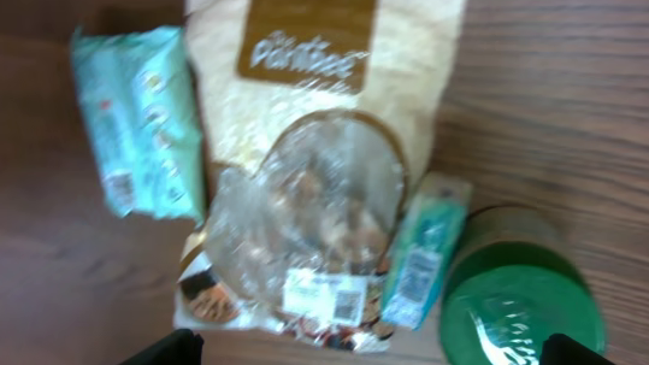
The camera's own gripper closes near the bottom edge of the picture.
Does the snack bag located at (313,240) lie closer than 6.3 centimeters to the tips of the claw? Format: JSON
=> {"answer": false}
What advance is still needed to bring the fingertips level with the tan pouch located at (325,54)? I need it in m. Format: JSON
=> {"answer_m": 0.146}
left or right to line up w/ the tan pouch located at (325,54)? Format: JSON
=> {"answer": "left"}
